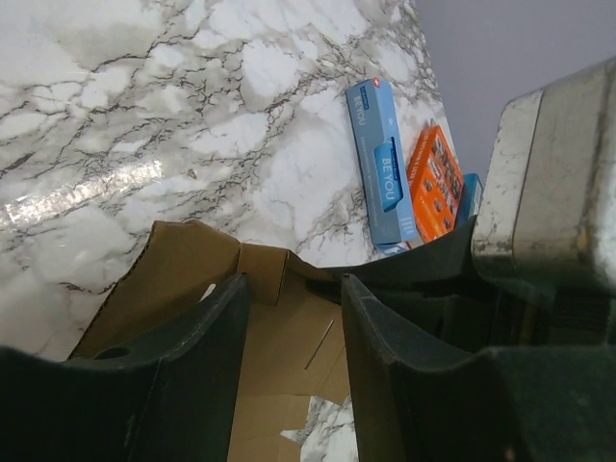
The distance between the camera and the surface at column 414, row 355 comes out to 3 inches.
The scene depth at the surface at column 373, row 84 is 14 inches.
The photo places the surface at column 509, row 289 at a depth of 3 inches.
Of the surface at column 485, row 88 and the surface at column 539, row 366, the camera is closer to the surface at column 539, row 366.
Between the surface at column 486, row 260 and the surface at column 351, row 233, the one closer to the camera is the surface at column 486, row 260.
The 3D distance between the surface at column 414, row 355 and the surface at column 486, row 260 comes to 1 inch.
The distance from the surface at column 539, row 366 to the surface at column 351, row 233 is 13 inches.
